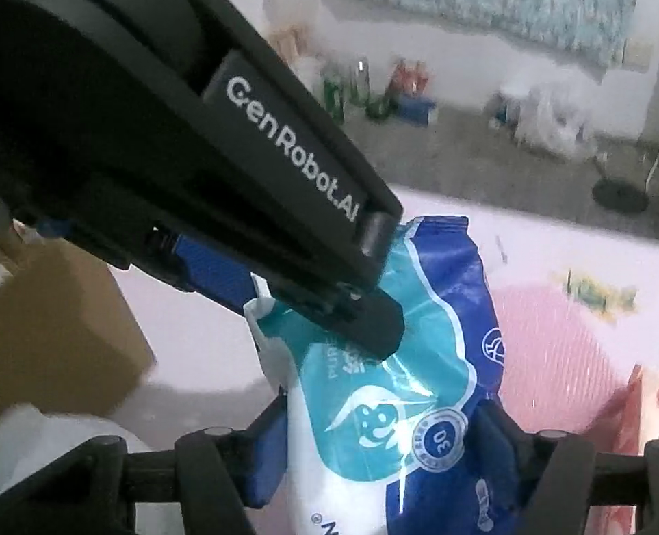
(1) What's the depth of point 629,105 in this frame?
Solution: It's 133.3 centimeters away.
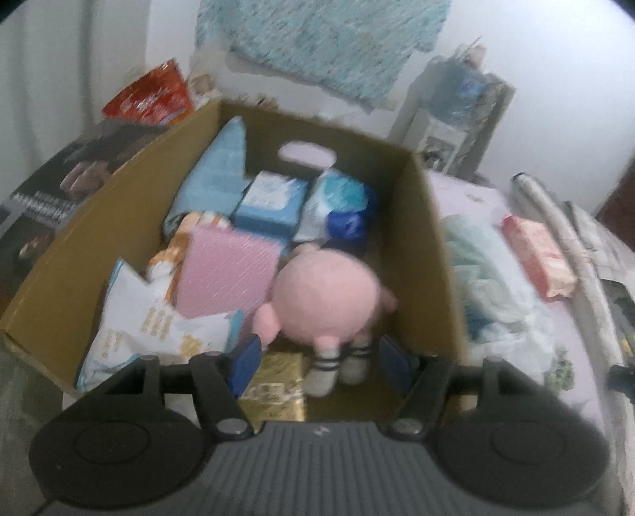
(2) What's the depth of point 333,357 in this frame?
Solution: It's 23.1 centimeters away.
